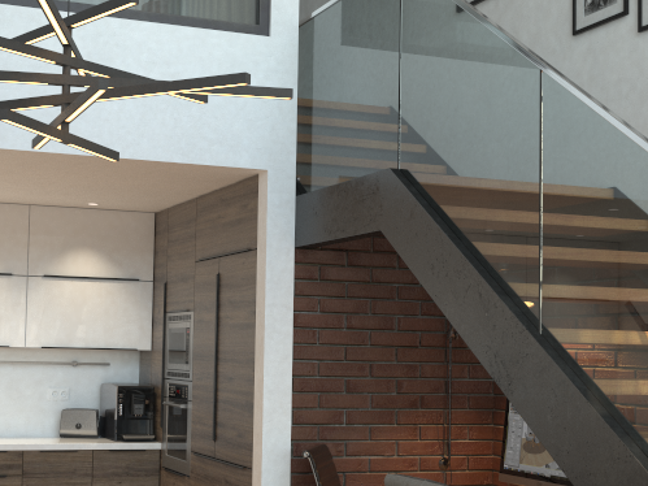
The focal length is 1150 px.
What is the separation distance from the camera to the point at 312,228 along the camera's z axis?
5.80 meters

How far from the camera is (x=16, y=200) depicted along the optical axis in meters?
7.33

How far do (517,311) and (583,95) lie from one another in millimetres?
792

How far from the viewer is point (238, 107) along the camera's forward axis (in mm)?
5931

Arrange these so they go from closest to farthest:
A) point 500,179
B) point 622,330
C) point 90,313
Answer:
1. point 622,330
2. point 500,179
3. point 90,313

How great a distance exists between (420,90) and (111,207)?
324 centimetres

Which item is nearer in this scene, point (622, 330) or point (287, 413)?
point (622, 330)

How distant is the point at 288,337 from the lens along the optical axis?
234 inches

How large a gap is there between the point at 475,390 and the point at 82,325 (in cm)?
273

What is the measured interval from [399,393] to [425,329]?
37 centimetres

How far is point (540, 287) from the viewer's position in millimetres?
4096

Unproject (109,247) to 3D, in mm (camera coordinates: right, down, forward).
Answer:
(-1448, 30, 7701)

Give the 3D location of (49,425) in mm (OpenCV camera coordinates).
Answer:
(-1878, 1251, 7748)

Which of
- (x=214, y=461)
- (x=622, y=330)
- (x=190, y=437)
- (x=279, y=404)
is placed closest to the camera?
(x=622, y=330)

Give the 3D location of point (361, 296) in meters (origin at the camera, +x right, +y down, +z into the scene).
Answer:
(0.20, 0.29, 6.14)

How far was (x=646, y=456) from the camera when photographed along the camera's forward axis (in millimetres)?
3538

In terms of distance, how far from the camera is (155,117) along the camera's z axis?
574 cm

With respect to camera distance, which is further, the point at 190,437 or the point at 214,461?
the point at 190,437

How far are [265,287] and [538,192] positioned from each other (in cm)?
211

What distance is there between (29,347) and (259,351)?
7.15ft

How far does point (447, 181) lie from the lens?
471 centimetres

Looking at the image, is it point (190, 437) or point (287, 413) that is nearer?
point (287, 413)

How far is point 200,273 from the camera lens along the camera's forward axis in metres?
6.90
